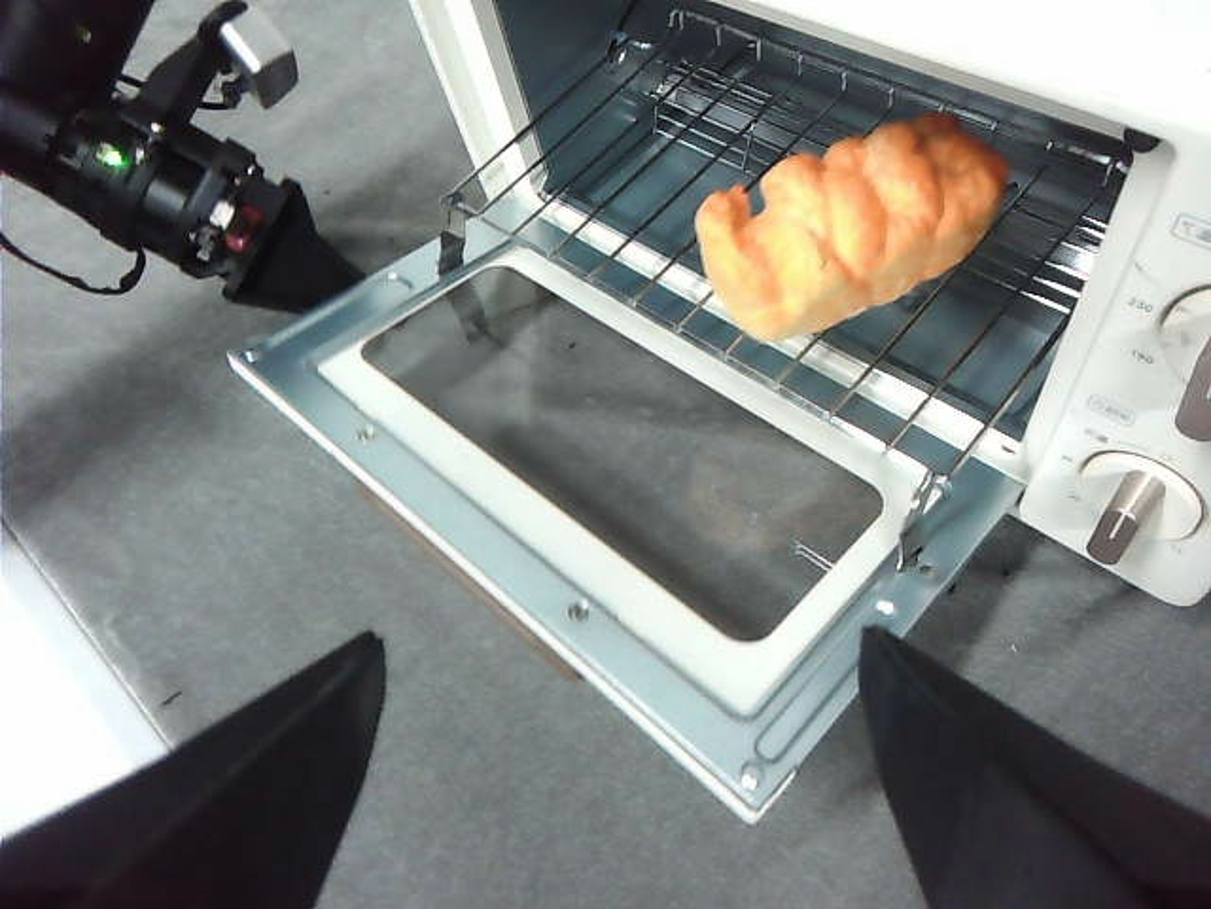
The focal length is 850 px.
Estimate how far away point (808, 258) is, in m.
0.280
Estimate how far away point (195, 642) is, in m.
0.388
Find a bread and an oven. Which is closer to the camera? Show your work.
Bread: at (859, 222), depth ≈ 27.8 cm
Oven: at (691, 500), depth ≈ 38.6 cm
Depths: 27.8 < 38.6
Answer: bread
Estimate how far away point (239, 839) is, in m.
0.085
